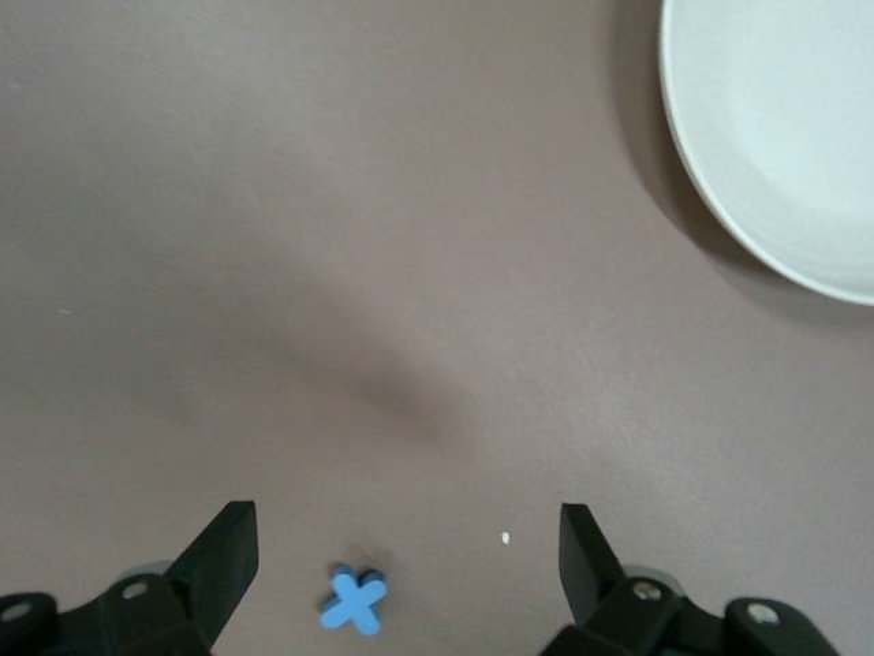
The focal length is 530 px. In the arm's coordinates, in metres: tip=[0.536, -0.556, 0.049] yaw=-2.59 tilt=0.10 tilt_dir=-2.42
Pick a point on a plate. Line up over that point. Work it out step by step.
Plate: at (769, 81)
Where the gripper would land: (403, 475)
Error right in the image ≈ 0.154 m
Error up in the image ≈ 0.161 m
Image right, in the arm's axes = (cos(yaw), sin(yaw)) = (cos(-2.59), sin(-2.59)) = (-0.852, -0.524)
Image up, in the arm's axes = (-sin(yaw), cos(yaw)) = (0.524, -0.852)
Move = error right × image right + error up × image up = 0.154 × (-0.852, -0.524) + 0.161 × (0.524, -0.852) = (-0.047, -0.218) m
Target = tip + move = (0.536, -0.556) + (-0.047, -0.218) = (0.489, -0.774) m
Distance to move = √((-0.047)² + (-0.218)²) = 0.223 m
Lined up to begin with (within 0.02 m)? 0.223 ≥ 0.02, so no
